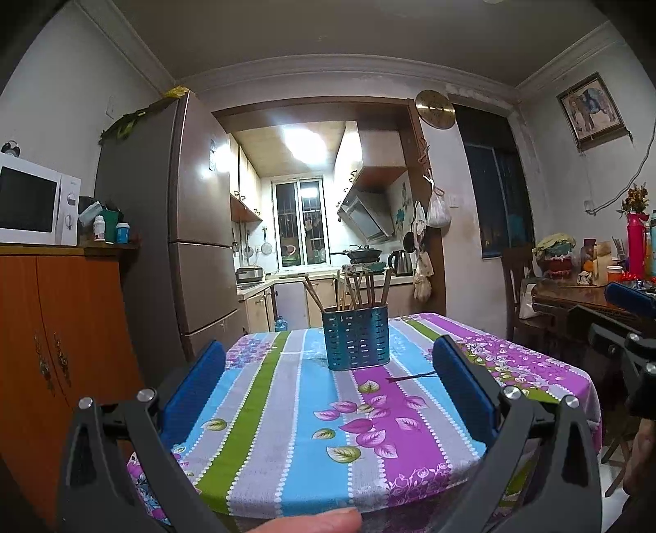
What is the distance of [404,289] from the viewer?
1.832 m

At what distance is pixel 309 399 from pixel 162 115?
1.245 metres

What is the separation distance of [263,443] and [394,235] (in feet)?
7.708

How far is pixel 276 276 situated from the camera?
11.198 ft

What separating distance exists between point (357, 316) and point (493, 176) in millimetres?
1964

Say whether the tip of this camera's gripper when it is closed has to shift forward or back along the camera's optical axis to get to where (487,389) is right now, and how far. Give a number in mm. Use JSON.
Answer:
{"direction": "back", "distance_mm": 63}

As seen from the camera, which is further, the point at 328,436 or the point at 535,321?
the point at 535,321

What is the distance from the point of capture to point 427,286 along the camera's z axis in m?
1.639

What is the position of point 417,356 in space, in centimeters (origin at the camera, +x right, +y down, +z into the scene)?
(21.2, 20.4, 55.6)

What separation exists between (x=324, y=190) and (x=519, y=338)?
3299 mm

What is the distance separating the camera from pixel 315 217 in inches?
150.70

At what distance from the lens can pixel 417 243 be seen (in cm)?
166.0

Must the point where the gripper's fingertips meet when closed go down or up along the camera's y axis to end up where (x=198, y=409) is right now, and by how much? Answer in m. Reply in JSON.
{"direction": "down", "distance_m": 0.020}

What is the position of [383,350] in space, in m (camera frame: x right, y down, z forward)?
(0.123, 0.181, 0.549)

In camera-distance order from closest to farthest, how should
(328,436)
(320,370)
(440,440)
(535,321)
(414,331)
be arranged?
(440,440), (328,436), (320,370), (414,331), (535,321)

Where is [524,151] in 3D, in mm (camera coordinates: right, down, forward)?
(1892, -1164, 1678)

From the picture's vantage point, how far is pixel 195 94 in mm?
1400

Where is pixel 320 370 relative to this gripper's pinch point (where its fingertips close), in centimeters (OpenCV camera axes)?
(-2.0, 19.6, 42.5)

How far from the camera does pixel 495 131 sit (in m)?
1.699

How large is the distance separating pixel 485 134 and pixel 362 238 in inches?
86.75

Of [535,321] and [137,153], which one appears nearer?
[137,153]

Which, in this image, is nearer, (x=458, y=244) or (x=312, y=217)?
(x=458, y=244)

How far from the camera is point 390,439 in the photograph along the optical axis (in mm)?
281

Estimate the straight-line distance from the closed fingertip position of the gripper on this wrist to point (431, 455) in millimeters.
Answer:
249

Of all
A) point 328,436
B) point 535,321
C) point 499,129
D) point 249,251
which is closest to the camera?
point 328,436

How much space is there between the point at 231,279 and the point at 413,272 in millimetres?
1365

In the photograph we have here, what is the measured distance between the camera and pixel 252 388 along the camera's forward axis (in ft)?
1.563
